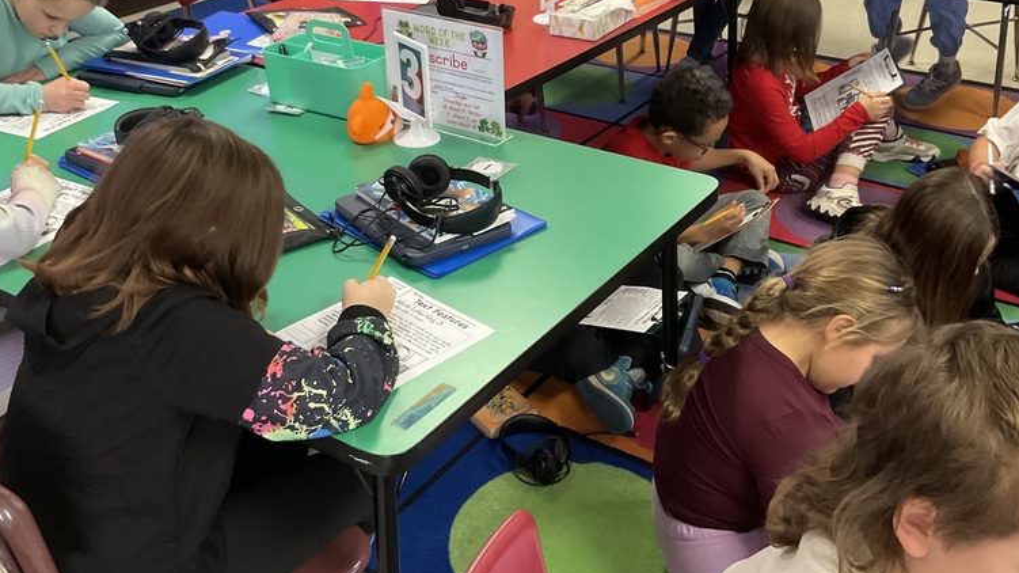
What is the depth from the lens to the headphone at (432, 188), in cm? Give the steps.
Opposite edges: (383, 174), (498, 217)
True span across the line of sight ≈ 18.7 cm
Span in the image = √((498 - 383)² + (217 - 174)²) = 123 px
Focal length ≈ 1160 px
Distance from the camera = focal length × true span / span in the image = 1160 × 18.7 / 123 = 176.4 cm
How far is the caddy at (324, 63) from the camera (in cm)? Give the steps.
Opposite edges: (264, 69), (386, 69)
True span across the line of sight ≈ 24.5 cm
Span in the image = 386 - 264 = 122 px
Distance from the camera = focal length × true span / span in the image = 1160 × 24.5 / 122 = 233.0 cm
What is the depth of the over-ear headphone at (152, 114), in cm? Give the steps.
Opposite edges: (115, 140), (198, 109)
True span across the line of sight ≈ 15.7 cm
Span in the image = √((198 - 115)² + (140 - 109)²) = 89 px
Distance from the camera = focal length × true span / span in the image = 1160 × 15.7 / 89 = 204.6 cm
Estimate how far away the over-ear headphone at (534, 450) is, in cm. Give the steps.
Opposite edges: (501, 449), (571, 449)
True span across the line of sight ≈ 14.1 cm
Span in the image = 571 - 501 = 70 px
Distance from the camera = focal length × true span / span in the image = 1160 × 14.1 / 70 = 233.7 cm
